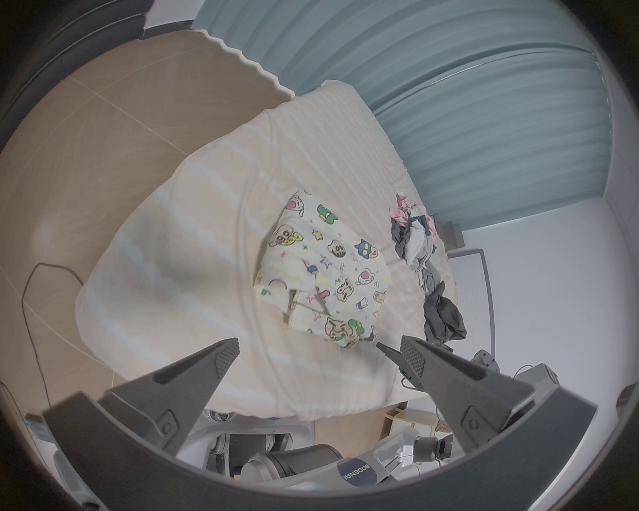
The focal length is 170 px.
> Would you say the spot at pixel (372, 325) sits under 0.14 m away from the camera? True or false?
False
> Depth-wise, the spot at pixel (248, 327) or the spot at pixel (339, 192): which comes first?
The spot at pixel (248, 327)
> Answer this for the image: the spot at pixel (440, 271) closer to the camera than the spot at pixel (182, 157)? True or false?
False
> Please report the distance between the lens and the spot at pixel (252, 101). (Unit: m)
0.793 m
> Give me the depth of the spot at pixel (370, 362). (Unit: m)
0.392 m
